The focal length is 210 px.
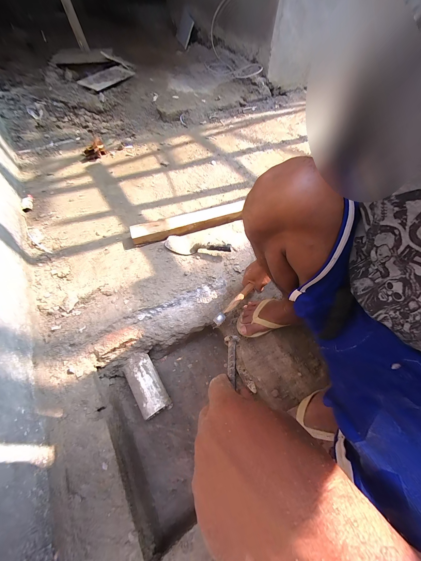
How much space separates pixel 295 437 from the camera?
12.4cm

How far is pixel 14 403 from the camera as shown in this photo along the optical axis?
1.361 ft

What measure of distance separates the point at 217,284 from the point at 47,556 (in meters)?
0.662

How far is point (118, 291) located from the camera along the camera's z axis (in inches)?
27.73

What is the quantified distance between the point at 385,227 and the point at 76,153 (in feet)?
5.029

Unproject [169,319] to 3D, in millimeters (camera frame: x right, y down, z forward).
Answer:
(-140, 134, 713)

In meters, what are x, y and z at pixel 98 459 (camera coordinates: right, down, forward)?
(-0.257, 0.411, 0.476)

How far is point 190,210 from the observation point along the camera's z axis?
3.220ft

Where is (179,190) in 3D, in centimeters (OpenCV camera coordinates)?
(-16.0, -46.5, 106.6)

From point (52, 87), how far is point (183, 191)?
3.616 ft

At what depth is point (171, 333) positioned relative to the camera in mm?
712

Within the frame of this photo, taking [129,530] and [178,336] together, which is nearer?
[129,530]

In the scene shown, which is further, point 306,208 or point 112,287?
point 112,287

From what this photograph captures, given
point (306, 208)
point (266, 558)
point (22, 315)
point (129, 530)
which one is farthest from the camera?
point (22, 315)

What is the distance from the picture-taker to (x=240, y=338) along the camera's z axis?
0.661 metres

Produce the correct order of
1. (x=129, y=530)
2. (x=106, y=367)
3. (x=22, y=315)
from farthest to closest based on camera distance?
(x=106, y=367)
(x=22, y=315)
(x=129, y=530)

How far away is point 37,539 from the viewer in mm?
338

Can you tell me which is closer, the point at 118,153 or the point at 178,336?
the point at 178,336

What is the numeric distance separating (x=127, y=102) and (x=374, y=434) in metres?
2.003

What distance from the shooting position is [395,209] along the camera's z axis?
0.220 meters

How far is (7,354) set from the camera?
0.459m

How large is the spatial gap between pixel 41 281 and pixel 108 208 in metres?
0.430

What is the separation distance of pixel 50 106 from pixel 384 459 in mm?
1928
